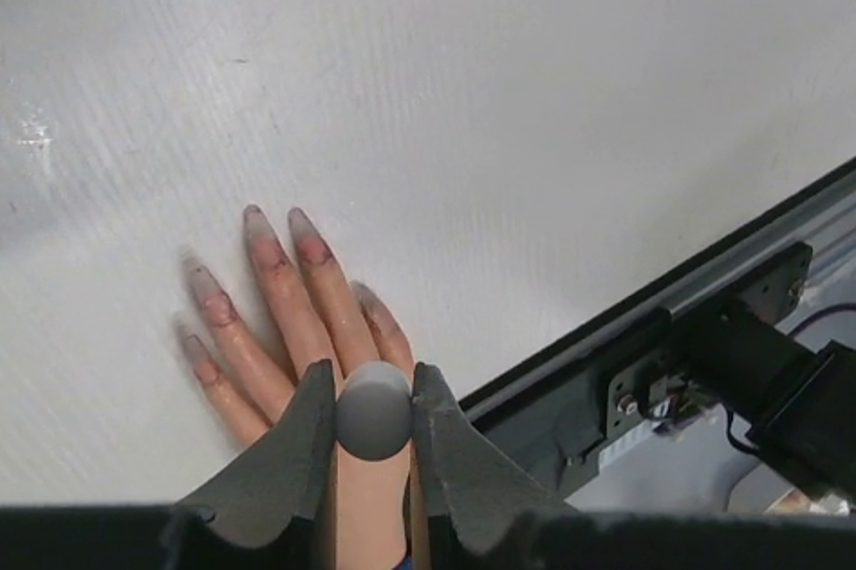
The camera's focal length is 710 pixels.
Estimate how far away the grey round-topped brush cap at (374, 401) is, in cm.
12.9
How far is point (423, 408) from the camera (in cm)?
11.2
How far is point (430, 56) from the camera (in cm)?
26.7
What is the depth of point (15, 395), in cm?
25.1
